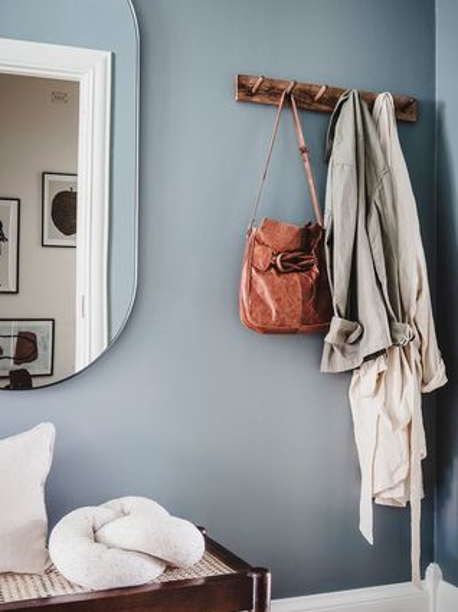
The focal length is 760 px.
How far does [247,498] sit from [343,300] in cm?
66

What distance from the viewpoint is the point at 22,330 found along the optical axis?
2.01 m

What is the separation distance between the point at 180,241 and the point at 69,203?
1.13 ft

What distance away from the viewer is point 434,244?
2.57 metres

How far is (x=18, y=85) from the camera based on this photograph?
2.02 m

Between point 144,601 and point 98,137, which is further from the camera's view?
point 98,137

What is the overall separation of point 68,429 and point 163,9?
4.06ft

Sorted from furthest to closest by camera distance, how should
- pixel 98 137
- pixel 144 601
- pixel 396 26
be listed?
pixel 396 26 → pixel 98 137 → pixel 144 601

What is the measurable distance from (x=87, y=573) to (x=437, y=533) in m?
1.33

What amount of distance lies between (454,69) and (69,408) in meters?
1.63

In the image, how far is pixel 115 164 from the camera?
214 cm

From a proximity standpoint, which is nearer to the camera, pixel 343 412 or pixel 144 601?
pixel 144 601

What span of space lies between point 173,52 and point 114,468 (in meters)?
1.22

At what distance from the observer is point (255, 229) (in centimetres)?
221

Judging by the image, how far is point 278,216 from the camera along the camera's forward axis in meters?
2.34

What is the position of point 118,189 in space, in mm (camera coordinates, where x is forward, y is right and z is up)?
(2137, -312, 329)

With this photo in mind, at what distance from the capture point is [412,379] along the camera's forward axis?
7.50ft

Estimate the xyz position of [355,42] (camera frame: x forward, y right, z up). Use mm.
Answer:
(2480, 403, 845)

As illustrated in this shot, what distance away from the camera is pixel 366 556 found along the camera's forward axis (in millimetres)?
2412

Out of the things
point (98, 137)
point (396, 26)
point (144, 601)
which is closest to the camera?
point (144, 601)

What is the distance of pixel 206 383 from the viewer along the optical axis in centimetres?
223

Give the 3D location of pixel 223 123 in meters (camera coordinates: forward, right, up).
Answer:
(2.28, -0.02, 0.55)
